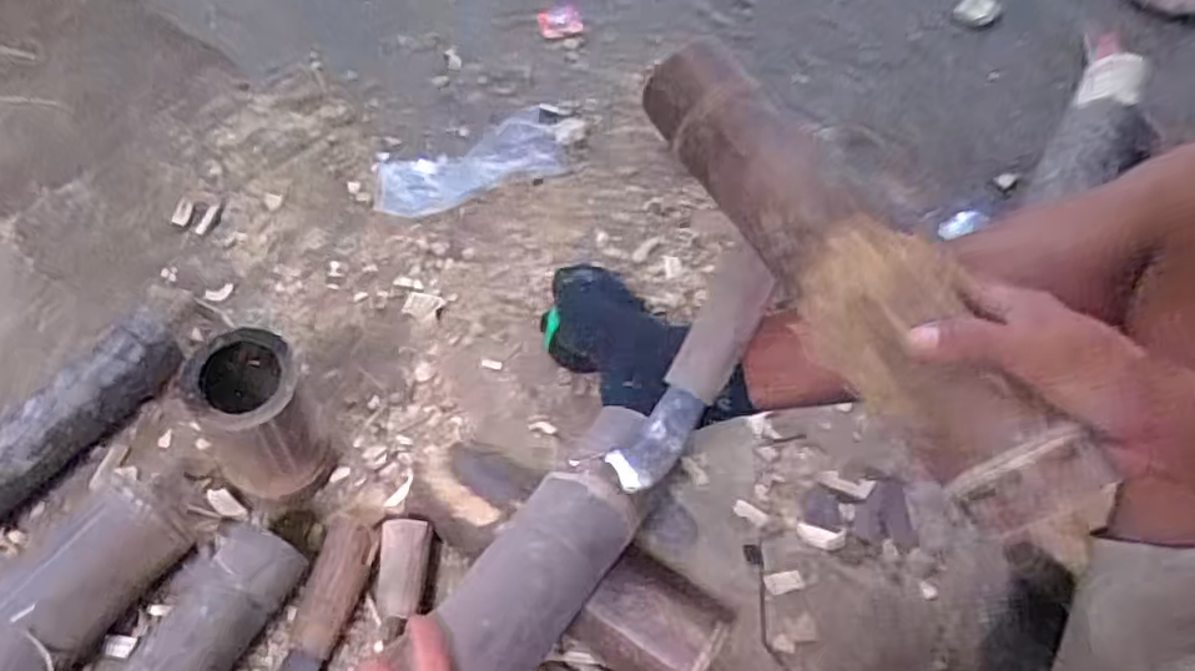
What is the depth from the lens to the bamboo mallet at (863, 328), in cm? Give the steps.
Opposite edges: (646, 87), (1104, 522)
Real size parallel to the image plane ~ 36.4 cm
Apparent size = sqrt((1104 - 646)**2 + (522 - 87)**2) = 632 px
Focal length ~ 780 px
Distance = focal length * real size / apparent size = 780 * 36.4 / 632 = 44.9 cm
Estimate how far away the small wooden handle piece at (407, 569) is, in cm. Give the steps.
Opposite edges: (409, 518), (397, 619)
Real size parallel to the image plane ~ 8.7 cm
Apparent size = sqrt((409 - 397)**2 + (619 - 518)**2) = 102 px
Distance = focal length * real size / apparent size = 780 * 8.7 / 102 = 66.5 cm
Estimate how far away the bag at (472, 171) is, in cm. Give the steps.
Opposite edges: (374, 198), (587, 125)
Real size parallel to the image plane ~ 26.4 cm
Apparent size = sqrt((587 - 374)**2 + (198 - 125)**2) = 225 px
Distance = focal length * real size / apparent size = 780 * 26.4 / 225 = 91.5 cm
